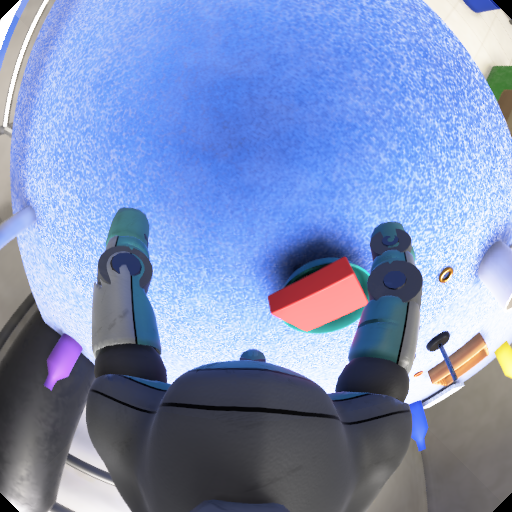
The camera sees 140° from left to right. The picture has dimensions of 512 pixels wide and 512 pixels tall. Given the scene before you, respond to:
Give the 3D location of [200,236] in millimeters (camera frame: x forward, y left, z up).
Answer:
(232, 63, 22)

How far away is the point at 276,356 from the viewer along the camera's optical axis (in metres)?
0.367

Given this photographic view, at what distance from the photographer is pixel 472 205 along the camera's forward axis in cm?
17.4

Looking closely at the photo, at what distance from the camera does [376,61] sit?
11.2 cm

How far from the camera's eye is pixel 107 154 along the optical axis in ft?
0.581

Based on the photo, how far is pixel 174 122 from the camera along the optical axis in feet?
0.533

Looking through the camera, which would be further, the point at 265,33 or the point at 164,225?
the point at 164,225

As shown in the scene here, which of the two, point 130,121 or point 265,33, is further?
point 130,121

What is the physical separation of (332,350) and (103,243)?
42.5 cm

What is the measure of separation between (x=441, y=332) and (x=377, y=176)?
0.428 m

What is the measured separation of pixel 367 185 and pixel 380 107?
8.3 cm

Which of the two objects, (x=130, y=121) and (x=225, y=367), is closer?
(x=225, y=367)

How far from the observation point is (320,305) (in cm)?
20.1

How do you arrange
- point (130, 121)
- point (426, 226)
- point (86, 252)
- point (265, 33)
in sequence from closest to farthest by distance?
point (265, 33) → point (130, 121) → point (426, 226) → point (86, 252)

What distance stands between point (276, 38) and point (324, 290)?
235 millimetres

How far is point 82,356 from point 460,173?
3.524 ft

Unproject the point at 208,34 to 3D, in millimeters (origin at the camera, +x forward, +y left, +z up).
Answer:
(111, 43, 201)

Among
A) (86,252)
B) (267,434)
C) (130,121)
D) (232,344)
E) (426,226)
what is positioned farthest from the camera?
(232,344)

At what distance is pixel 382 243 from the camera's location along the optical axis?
85 millimetres

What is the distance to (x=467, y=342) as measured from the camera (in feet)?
1.212

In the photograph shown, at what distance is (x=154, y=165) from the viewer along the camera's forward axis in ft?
0.613

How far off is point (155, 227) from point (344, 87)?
250 millimetres

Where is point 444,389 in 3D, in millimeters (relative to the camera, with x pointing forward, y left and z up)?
(676, -1081, -766)
